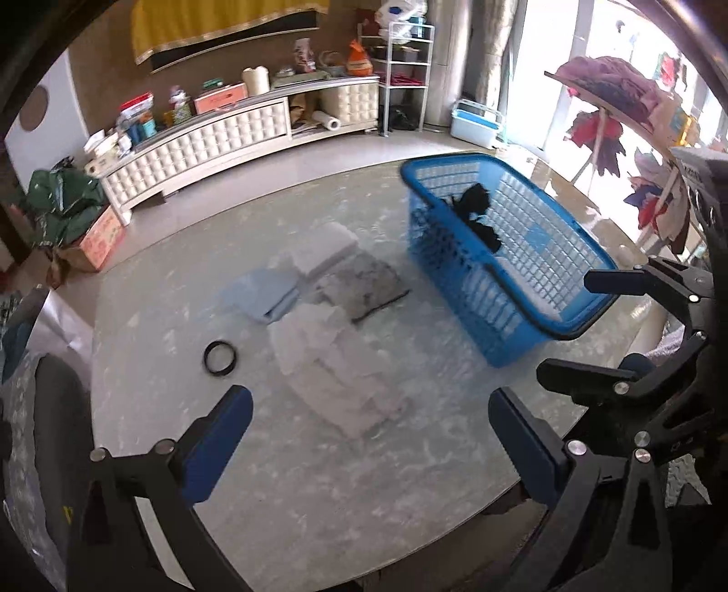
Which has the lower depth value, the surface at <451, 234> or the folded light blue cloth near <266, 292>?
Answer: The surface at <451, 234> is closer to the camera.
From the camera's point of view, which is nearer: the grey patterned cloth near <364, 287> or the marble table near <319, 492>?
Answer: The marble table is closest.
Say the depth of the white cabinet near <205, 141>. In cm, please.
Answer: 109.2 centimeters.
depth from camera for the surface at <341, 359>
In cm, please.
Answer: 30.4 centimeters.
I'm trying to figure out if the crumpled white garment near <337, 364> or the folded white cloth near <326, 248> is closer to the camera. Which?
Answer: Closer: the crumpled white garment
The surface at <279, 317> or the surface at <239, 139>: which one is farther away from the camera?
Answer: The surface at <239, 139>, I'd say.
